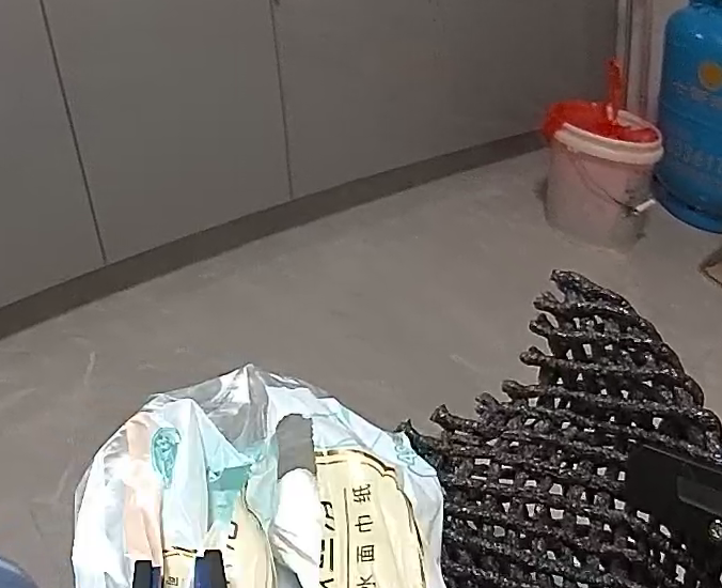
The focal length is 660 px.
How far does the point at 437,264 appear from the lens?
129.1 centimetres

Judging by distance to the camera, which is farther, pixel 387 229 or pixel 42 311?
pixel 387 229

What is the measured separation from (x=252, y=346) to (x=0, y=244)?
1.493 feet

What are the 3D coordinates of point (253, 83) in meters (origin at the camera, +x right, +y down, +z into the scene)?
(-0.175, -0.384, 1.156)

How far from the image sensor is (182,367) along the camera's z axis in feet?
3.32

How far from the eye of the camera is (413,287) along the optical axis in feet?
4.00

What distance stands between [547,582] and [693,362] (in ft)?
3.50

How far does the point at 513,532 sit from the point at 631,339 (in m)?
0.07

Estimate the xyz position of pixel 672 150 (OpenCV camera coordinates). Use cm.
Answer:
(78.0, -36.9, 147.3)

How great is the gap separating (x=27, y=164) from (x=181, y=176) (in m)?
0.28

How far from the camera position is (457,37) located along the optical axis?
1.42m

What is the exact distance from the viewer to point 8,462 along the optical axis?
82.6cm

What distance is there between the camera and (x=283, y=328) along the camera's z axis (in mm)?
1102

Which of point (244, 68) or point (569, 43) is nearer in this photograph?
point (244, 68)

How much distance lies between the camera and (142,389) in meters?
0.96

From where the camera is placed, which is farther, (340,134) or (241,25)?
(340,134)

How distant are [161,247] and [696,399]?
112.6cm

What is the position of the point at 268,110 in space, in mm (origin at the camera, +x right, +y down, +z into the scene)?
(-157, -345, 1203)

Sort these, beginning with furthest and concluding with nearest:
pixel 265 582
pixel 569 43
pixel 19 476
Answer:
pixel 569 43 → pixel 19 476 → pixel 265 582

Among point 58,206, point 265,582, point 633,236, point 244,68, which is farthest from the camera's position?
point 633,236

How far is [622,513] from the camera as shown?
17.2 cm

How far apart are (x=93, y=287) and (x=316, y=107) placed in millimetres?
552

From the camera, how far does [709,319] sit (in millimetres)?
1207
